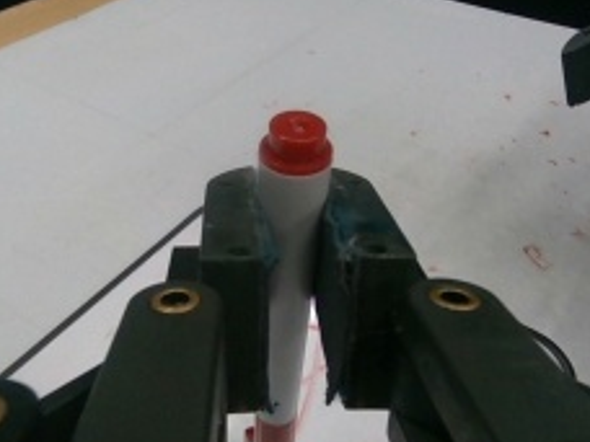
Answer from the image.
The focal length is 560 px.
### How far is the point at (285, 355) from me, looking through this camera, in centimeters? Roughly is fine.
I'd estimate 11 cm.

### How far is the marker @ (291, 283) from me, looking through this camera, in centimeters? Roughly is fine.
I'd estimate 11 cm.

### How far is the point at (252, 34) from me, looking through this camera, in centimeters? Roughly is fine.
I'd estimate 39 cm.

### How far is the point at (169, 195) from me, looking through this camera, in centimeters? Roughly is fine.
I'd estimate 26 cm.

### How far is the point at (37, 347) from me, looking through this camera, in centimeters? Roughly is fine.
I'd estimate 19 cm.

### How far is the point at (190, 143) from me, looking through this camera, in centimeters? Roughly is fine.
I'd estimate 29 cm.

